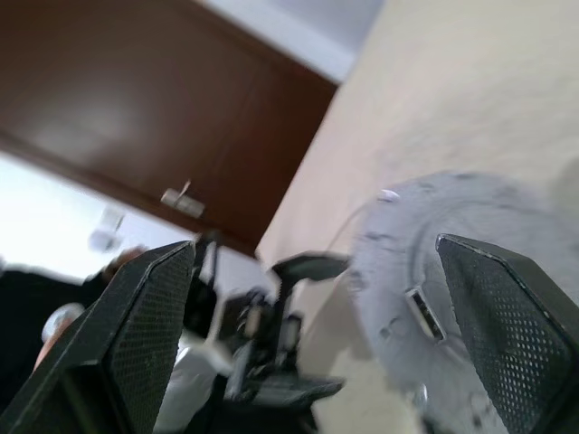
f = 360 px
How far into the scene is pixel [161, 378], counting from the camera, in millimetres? About 77 mm.
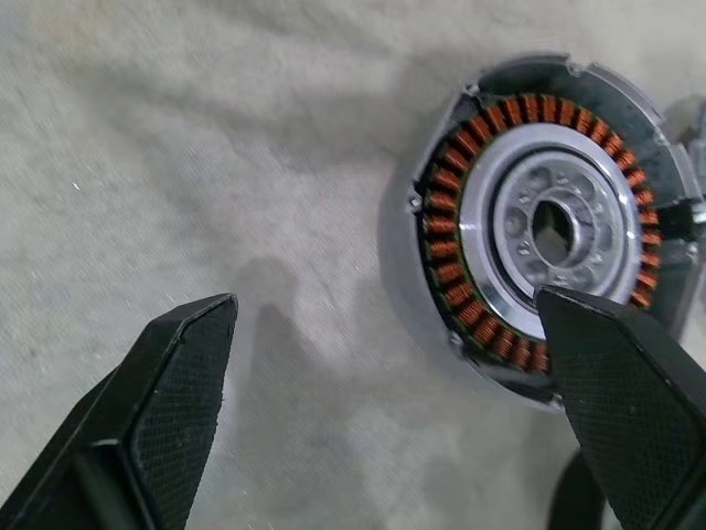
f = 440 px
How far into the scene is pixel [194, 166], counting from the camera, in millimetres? About 117 mm.
